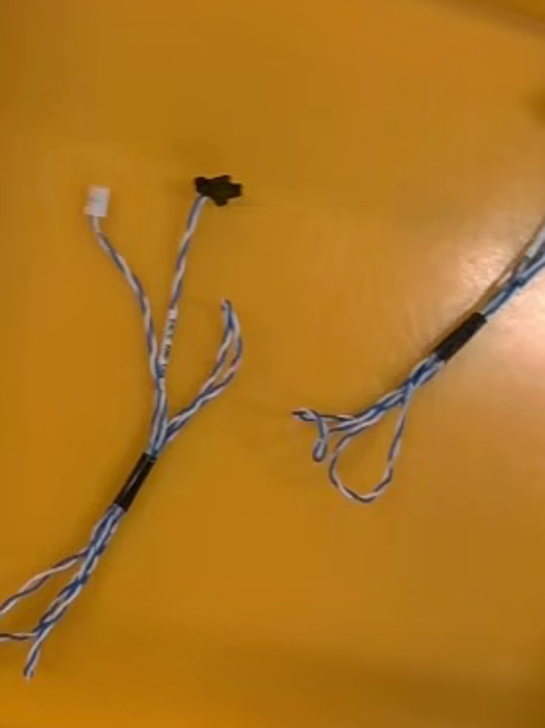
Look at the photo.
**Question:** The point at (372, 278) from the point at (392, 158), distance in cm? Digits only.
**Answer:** 3.8

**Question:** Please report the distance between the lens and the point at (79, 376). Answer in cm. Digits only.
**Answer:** 24.1

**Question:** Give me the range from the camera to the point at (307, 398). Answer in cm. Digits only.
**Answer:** 25.9

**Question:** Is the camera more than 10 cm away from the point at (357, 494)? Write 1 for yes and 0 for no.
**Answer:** 1

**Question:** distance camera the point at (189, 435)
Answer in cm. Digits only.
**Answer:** 25.1

